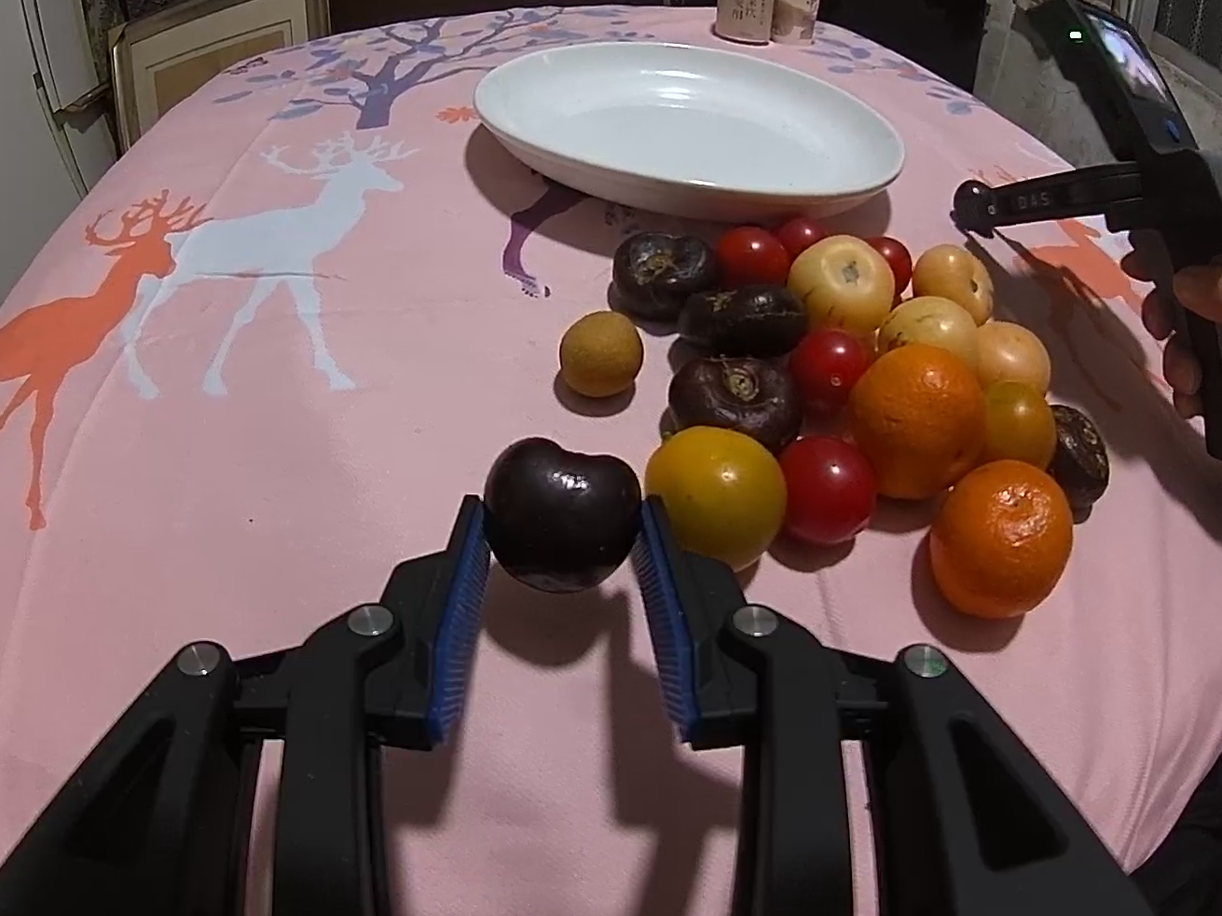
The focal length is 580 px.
Quick check: the lone small yellow fruit wider than 5.9 cm?
1. No
2. Yes
1
Would you say the lone small yellow fruit or the dark plum is farther from the camera?
1. the lone small yellow fruit
2. the dark plum
1
What depth does the camera see the plate at?
1. 33 cm
2. 16 cm
1
